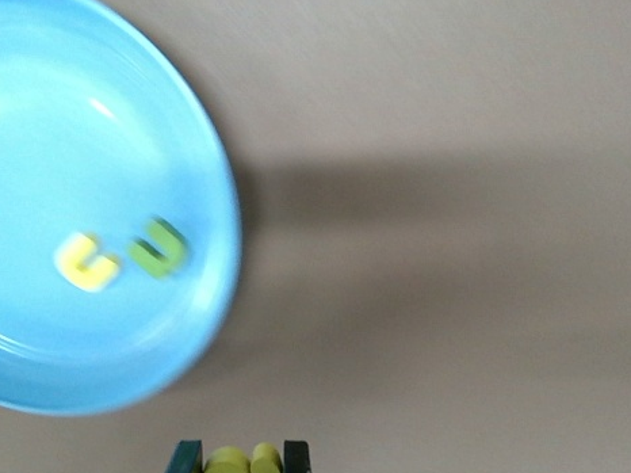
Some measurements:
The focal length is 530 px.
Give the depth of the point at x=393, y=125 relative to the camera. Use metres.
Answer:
0.233 m
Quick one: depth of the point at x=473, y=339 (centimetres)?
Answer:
26.0 cm
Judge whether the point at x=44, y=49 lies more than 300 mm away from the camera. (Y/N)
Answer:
N
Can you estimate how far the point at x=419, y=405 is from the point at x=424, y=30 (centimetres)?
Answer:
17.8 cm
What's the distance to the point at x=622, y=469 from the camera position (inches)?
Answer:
11.0 in
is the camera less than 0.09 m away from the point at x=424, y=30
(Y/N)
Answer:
N
